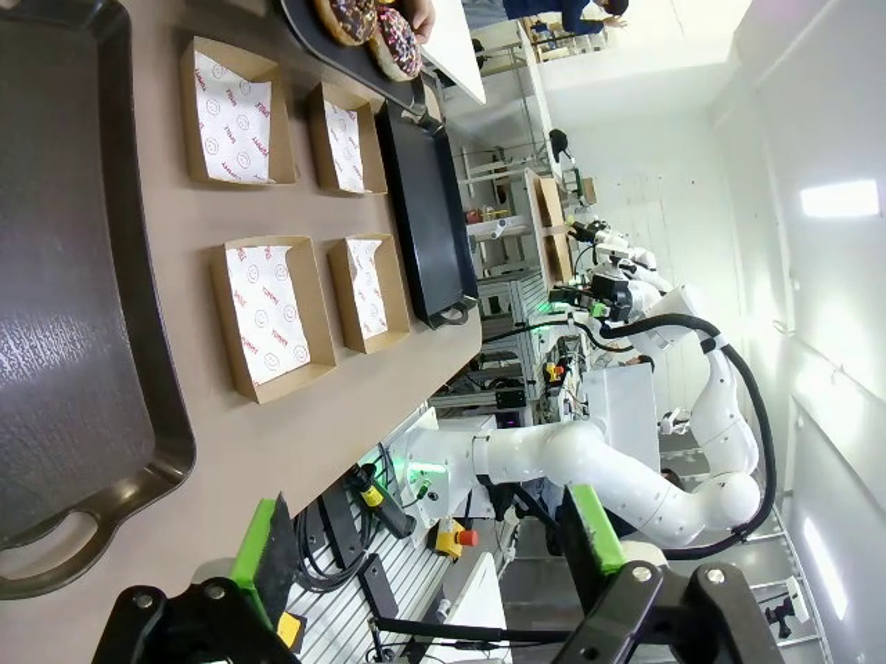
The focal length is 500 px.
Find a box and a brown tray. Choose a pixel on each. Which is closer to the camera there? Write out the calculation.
Box: at (299, 256), depth: about 51.0 cm
Brown tray: at (97, 439), depth: about 28.2 cm
Depths: 28.2 < 51.0
Closer: brown tray
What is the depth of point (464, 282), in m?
1.019
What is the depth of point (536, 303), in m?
2.605
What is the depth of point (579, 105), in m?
4.017
